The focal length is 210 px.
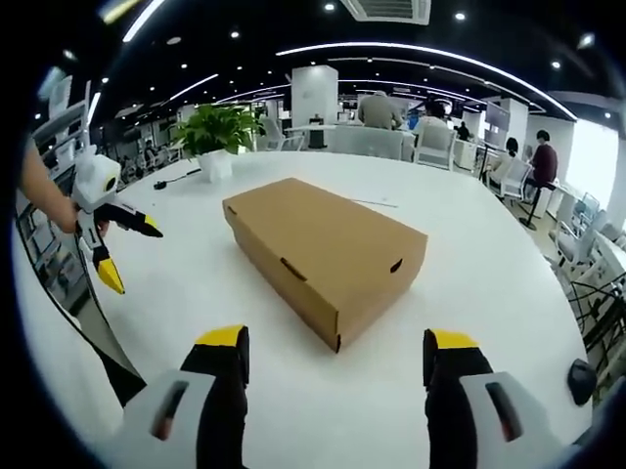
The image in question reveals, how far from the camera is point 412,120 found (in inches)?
166.30

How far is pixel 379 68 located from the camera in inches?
172.34

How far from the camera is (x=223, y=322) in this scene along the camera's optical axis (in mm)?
233

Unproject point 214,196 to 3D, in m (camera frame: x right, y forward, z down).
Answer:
(-0.382, 0.600, -0.141)

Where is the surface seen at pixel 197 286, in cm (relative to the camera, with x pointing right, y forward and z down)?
(-21.6, 28.1, 7.8)

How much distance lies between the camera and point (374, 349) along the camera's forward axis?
0.210 metres

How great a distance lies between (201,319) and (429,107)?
2.952 m

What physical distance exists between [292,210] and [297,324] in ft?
0.513

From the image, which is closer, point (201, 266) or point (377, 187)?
point (201, 266)

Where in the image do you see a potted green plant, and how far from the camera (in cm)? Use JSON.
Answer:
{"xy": [215, 132], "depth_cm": 61.2}

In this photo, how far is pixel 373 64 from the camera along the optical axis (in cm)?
416.8

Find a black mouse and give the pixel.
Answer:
(584, 377)

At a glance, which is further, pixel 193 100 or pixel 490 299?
pixel 193 100

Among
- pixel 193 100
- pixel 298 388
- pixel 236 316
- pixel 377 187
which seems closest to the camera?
pixel 298 388

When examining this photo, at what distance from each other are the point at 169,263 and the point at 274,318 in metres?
0.269

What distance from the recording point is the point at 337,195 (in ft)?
1.079

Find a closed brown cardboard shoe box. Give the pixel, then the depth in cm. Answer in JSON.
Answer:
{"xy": [329, 252], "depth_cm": 20.8}

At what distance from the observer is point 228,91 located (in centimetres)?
497.0

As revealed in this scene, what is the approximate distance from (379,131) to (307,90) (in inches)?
183.74

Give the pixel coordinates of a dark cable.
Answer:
(176,179)

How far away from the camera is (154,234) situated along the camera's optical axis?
0.265 meters
